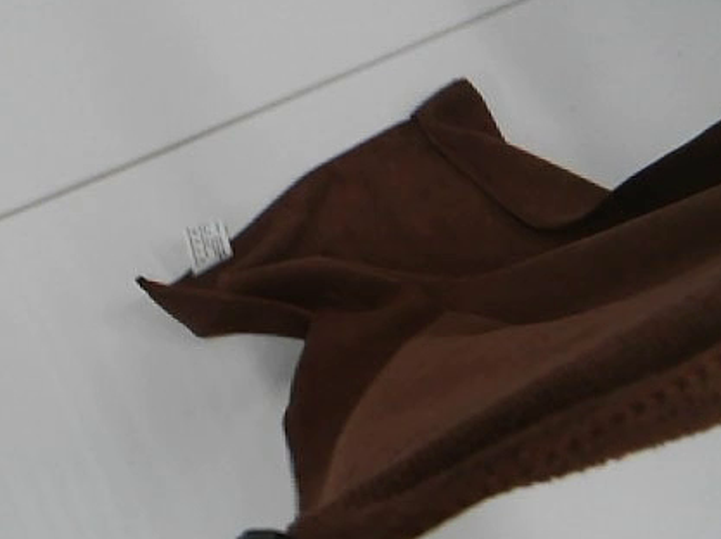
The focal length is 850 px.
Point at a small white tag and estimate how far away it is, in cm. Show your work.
Position in the image: (206, 246)
Endpoints: (189, 251), (230, 244)
Size in pixels = sqrt((230 - 189)^2 + (251 - 244)^2) = 42 px
Actual size: about 2.6 cm
Distance = focal length * actual size / size in pixels = 850 * 2.6 / 42 = 52.6 cm
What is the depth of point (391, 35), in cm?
58.1
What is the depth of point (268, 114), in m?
0.566
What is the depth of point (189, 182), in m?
0.552
